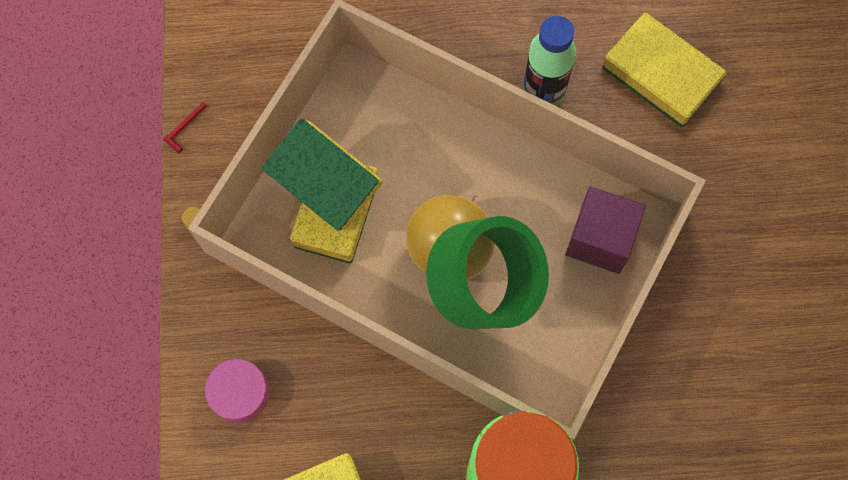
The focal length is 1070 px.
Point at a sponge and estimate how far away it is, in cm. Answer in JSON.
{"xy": [322, 174], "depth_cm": 95.1}
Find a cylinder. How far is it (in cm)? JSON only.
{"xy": [237, 390], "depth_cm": 95.5}
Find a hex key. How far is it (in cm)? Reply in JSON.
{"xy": [181, 127], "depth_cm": 105.0}
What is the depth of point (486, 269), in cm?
100.7
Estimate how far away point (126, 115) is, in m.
2.049
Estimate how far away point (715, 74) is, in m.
1.037
